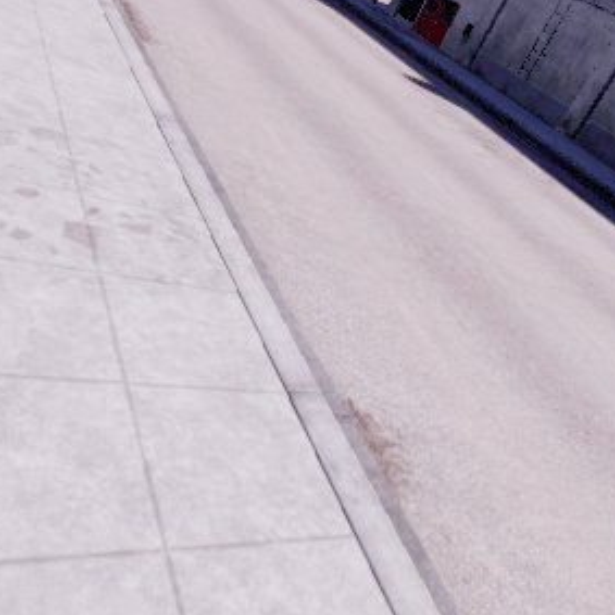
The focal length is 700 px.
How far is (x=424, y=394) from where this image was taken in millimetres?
6782

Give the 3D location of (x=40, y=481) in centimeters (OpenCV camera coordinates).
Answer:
(-140, 89, 383)

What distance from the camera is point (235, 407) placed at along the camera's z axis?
196 inches

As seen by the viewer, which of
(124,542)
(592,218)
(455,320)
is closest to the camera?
(124,542)

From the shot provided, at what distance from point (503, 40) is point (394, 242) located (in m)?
25.9

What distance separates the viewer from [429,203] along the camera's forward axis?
12.1 meters

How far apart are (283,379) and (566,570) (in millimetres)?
2657

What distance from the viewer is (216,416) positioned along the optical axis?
15.8 feet

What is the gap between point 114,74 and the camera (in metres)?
9.49

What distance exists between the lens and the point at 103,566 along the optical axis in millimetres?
3606

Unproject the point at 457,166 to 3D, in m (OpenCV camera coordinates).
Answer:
(3.43, -3.28, 15.47)

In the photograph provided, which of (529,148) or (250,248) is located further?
(529,148)

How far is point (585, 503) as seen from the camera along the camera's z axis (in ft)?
21.3

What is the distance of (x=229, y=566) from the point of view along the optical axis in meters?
3.93

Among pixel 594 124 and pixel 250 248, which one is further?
pixel 594 124

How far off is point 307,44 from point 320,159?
10.1 meters

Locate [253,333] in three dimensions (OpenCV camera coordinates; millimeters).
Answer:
(-442, 180, 5827)

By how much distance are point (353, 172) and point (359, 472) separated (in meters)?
7.47

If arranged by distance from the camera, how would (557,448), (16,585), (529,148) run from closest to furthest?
(16,585), (557,448), (529,148)

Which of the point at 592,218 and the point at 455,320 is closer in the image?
the point at 455,320

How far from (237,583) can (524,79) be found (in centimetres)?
3046

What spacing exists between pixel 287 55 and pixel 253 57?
2237 mm

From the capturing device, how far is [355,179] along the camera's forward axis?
11334mm
